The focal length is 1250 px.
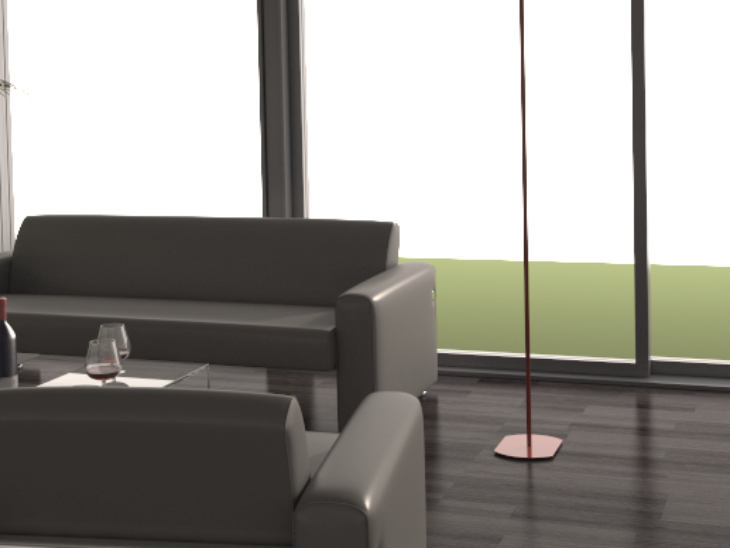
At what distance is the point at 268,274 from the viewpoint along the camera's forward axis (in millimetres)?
5251

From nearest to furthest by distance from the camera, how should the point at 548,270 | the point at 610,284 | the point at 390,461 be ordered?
the point at 390,461 → the point at 610,284 → the point at 548,270

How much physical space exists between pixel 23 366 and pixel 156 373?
195 centimetres

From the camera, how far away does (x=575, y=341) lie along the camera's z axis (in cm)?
620

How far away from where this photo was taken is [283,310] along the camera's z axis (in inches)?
194

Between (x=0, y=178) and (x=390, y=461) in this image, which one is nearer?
(x=390, y=461)

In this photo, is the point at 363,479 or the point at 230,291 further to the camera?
the point at 230,291

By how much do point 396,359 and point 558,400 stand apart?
0.79 metres

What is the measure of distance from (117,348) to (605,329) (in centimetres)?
320

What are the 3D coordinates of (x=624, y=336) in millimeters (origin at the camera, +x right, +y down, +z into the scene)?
(1282, 304, 6269)

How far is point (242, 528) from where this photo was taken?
2.45 m

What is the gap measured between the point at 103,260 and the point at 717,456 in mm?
2704

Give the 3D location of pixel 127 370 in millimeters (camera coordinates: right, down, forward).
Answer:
(-791, 318, 4224)

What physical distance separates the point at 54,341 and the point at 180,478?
259 cm

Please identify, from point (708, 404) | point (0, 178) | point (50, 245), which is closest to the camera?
point (708, 404)

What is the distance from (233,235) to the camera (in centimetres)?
535

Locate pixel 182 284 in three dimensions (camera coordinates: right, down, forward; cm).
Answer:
(-78, 4, 538)

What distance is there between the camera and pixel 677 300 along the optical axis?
23.7 ft

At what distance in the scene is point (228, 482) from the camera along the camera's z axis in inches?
94.7

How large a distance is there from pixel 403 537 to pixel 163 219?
121 inches

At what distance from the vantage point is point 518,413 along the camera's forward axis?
16.2 feet

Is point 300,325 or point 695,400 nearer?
point 300,325

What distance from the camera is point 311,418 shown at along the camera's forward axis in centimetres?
491
